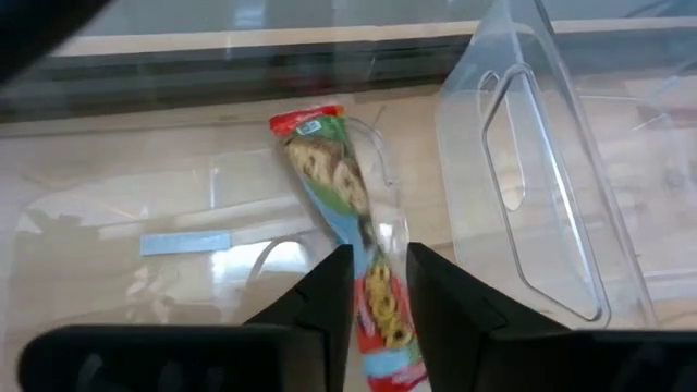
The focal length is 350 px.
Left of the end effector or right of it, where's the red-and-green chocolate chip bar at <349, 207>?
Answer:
left
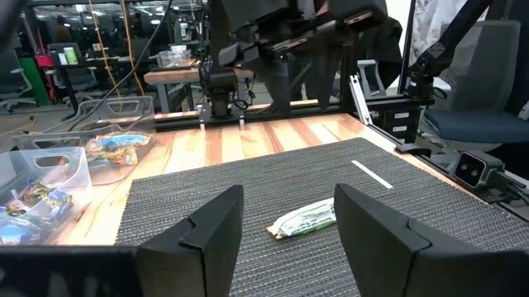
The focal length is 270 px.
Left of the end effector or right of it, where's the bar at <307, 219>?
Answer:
right
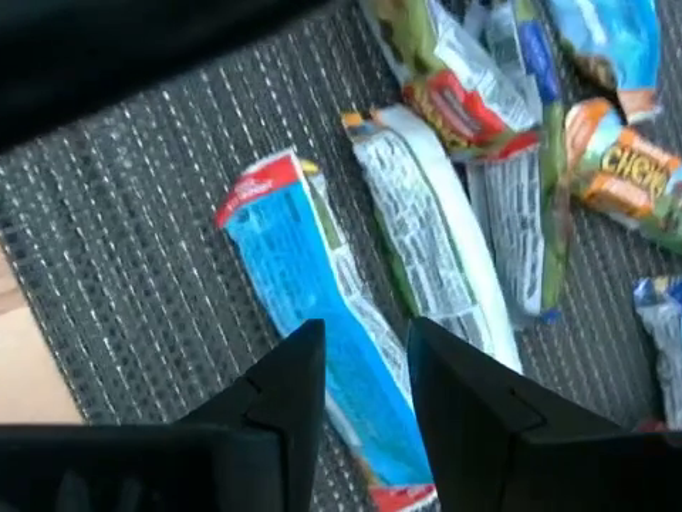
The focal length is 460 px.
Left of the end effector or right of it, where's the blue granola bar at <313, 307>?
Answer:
left
